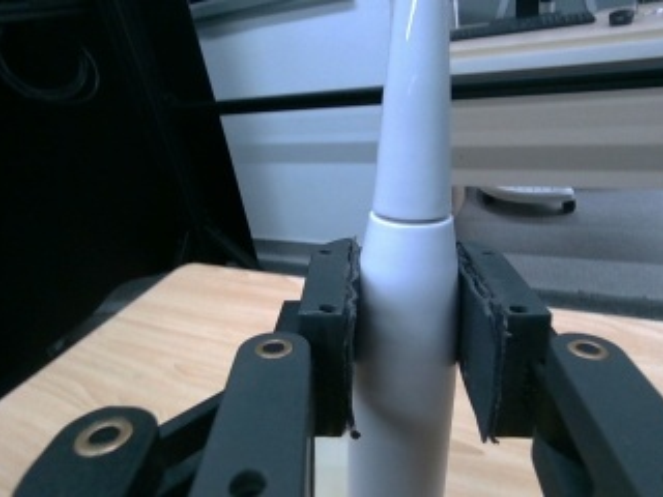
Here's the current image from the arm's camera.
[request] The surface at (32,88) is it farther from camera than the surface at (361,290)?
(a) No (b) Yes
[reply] (b)
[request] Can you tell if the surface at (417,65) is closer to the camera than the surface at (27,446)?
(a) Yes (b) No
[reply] (a)
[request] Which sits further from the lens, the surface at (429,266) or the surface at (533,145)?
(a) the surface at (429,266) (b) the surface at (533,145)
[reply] (b)
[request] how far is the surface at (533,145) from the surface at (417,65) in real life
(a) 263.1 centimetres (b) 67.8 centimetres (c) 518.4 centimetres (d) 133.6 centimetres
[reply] (d)
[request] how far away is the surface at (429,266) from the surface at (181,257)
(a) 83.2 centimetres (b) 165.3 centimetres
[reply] (b)
